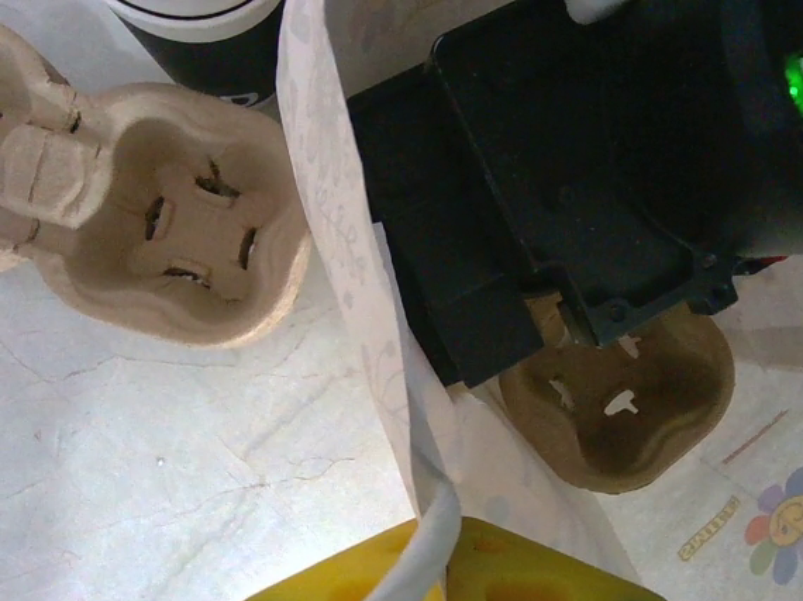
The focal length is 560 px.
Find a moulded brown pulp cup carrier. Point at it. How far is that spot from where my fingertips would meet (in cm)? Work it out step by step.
Where the fingertips would meet: pixel (447, 548), depth ≈ 9.3 cm
Moulded brown pulp cup carrier: pixel (151, 203), depth ≈ 25.4 cm
Ahead = object depth - fingertip depth = 25.4 - 9.3 = 16.1 cm
Right of the fingertips ≈ -13.6 cm
Down from the fingertips ≈ -9.8 cm
Straight-line distance = sqrt(ahead^2 + right^2 + down^2) = sqrt(16.1^2 + (-13.6)^2 + (-9.8)^2) = 23.2 cm
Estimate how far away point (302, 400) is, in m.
0.308
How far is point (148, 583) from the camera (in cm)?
29.1
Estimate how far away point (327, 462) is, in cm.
31.0
